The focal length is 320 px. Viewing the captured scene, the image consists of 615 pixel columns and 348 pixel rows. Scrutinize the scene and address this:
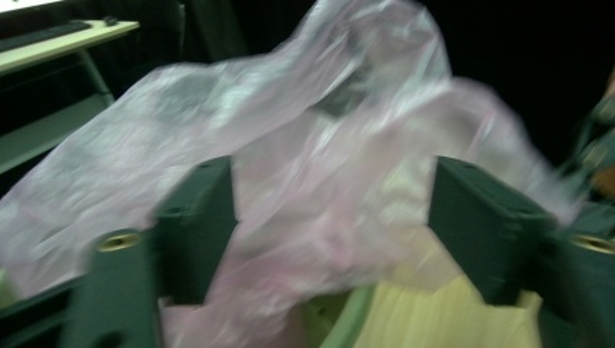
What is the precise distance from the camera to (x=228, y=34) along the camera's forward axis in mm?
1438

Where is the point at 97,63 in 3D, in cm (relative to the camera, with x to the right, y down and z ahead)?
(-117.0, -62.1, 174.1)

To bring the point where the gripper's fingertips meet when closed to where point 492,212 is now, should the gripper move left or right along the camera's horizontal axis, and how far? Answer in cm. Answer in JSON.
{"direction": "right", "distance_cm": 3.3}

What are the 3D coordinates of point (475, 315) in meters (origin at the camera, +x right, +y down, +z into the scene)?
(0.172, 0.145, 0.321)

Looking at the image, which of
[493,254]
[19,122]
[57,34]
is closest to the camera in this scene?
[493,254]

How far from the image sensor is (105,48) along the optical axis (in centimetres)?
182.2

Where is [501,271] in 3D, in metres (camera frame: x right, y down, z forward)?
(0.043, 0.022, 0.070)

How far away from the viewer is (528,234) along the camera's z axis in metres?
0.066

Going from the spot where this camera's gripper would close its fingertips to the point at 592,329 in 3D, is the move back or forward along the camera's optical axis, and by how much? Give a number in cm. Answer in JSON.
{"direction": "back", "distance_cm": 6.5}

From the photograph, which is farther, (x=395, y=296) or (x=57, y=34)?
(x=57, y=34)

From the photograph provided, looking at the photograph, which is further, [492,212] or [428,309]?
[428,309]

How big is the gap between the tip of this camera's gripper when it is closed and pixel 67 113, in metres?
2.058

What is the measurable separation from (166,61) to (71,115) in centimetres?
61.9

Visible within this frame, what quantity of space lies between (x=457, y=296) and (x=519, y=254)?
0.317 metres

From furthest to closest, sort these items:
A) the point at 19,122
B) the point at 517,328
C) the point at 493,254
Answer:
the point at 19,122
the point at 517,328
the point at 493,254

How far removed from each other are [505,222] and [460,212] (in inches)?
0.70

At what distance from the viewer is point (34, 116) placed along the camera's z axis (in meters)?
1.615

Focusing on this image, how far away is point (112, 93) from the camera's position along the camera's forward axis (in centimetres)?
181.0

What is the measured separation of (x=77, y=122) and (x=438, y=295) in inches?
78.38

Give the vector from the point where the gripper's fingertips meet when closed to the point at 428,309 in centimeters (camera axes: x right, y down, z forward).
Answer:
(11.9, 13.6, 21.8)

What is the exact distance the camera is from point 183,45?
1768 millimetres

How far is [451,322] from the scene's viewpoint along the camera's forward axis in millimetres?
318

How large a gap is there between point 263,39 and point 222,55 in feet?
0.669

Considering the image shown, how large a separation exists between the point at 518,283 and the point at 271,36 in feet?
4.834

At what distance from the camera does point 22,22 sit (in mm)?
1484

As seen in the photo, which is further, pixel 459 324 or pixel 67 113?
pixel 67 113

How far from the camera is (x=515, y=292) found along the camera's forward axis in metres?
0.070
